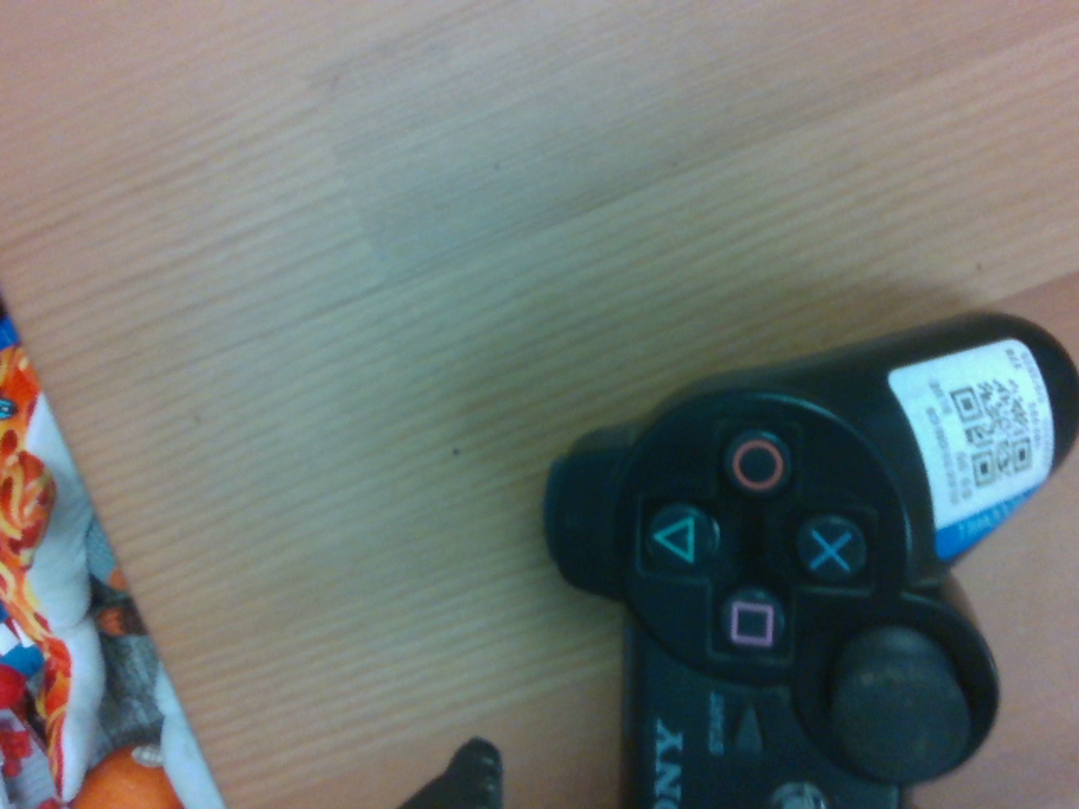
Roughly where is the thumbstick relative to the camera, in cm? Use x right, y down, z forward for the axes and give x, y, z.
(5.3, 4.3, 15.0)
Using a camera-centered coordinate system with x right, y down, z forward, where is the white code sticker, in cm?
(6.9, 0.4, 16.2)
